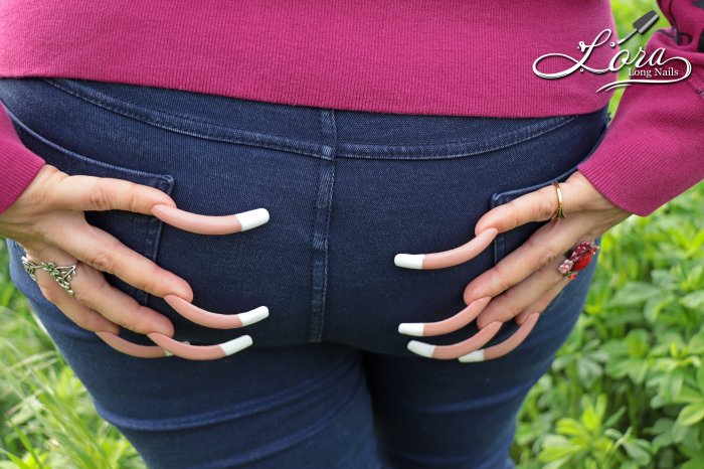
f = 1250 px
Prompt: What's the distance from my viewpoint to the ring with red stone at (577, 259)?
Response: Maybe 24.8 inches.

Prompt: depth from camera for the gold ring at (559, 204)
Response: Maybe 23.8 inches.

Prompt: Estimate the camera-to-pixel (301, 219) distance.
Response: It's 22.5 inches away.

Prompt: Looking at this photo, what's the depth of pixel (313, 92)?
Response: Close to 22.2 inches.

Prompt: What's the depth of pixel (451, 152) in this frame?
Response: Approximately 22.8 inches.

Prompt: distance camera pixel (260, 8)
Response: 22.3 inches.

